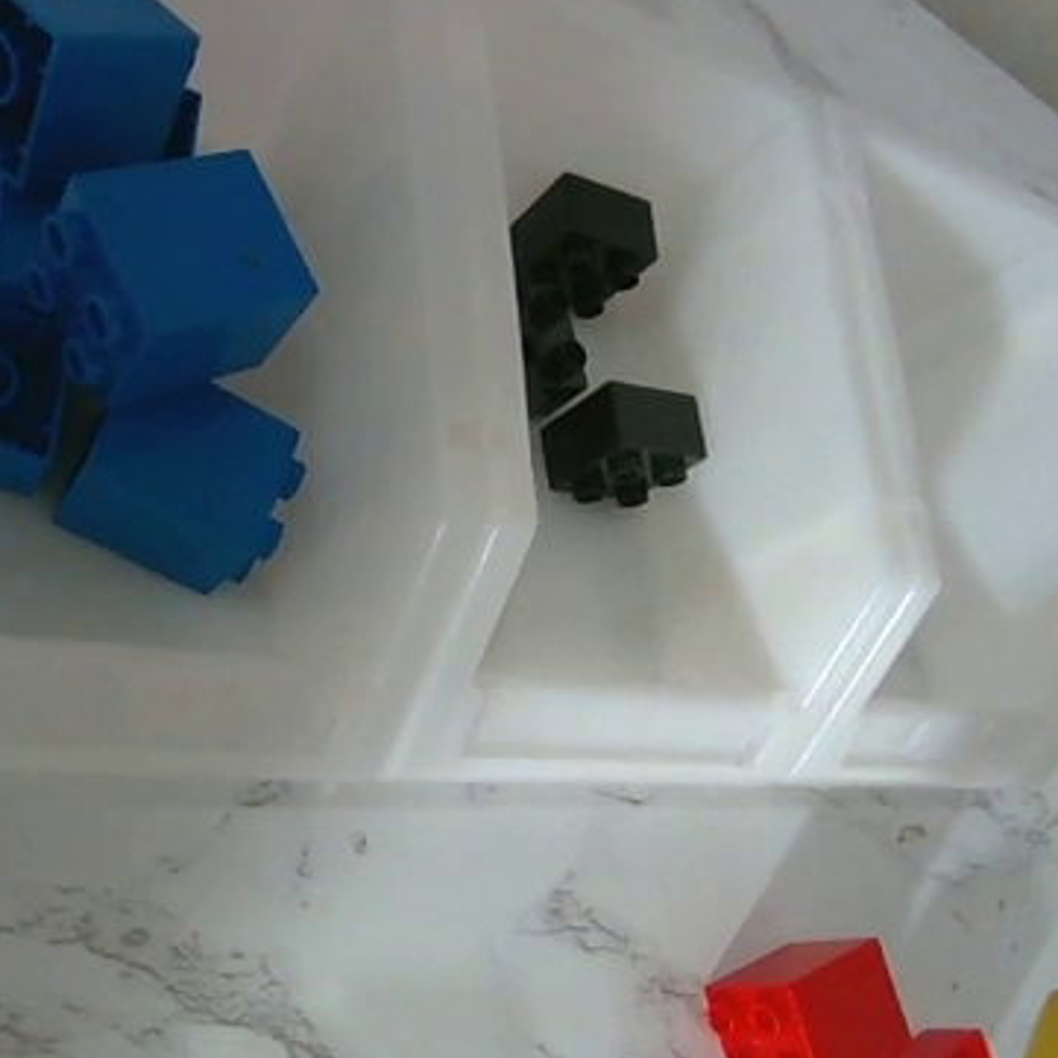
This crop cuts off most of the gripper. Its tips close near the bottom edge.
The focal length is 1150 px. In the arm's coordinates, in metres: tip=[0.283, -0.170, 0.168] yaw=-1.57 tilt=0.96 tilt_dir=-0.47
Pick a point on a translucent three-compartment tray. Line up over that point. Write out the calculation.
Translucent three-compartment tray: pixel (482, 572)
Spot straight below the gripper: (15, 1036)
Gap right in the image ≈ 0.061 m
Gap up in the image ≈ 0.086 m
Image right, in the arm's axes = (cos(yaw), sin(yaw)) = (cos(-1.57), sin(-1.57)) = (0.001, -1.000)
Image up, in the arm's axes = (-sin(yaw), cos(yaw)) = (1.000, 0.001)
Move = gap right × image right + gap up × image up = 0.061 × (0.001, -1.000) + 0.086 × (1.000, 0.001) = (0.086, -0.061) m
New position = tip + move = (0.283, -0.170) + (0.086, -0.061) = (0.369, -0.231) m
Length of the move = √(0.086² + (-0.061)²) = 0.105 m
Already lined up (within 0.02 m)? 0.105 ≥ 0.02, so no
